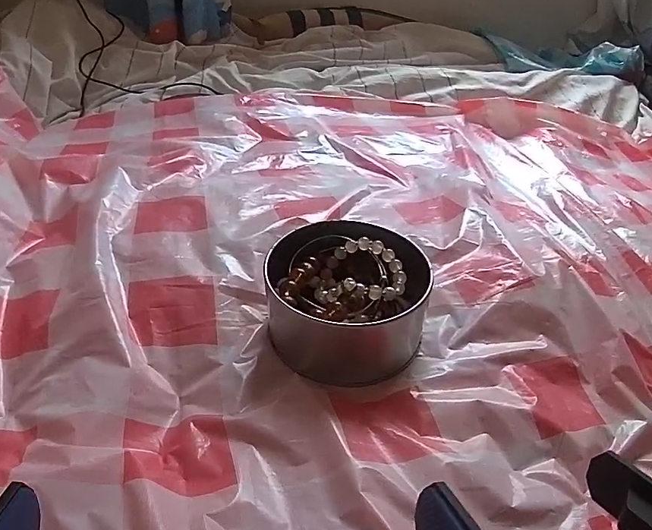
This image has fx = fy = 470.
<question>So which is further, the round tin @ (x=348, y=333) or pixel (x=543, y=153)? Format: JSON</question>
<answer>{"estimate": "pixel (x=543, y=153)"}</answer>
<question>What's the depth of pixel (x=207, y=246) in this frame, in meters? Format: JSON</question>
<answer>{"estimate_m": 0.330}</answer>
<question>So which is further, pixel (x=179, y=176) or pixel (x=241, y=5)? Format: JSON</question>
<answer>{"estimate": "pixel (x=241, y=5)"}</answer>
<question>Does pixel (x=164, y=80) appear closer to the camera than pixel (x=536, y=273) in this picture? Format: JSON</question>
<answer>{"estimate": false}</answer>
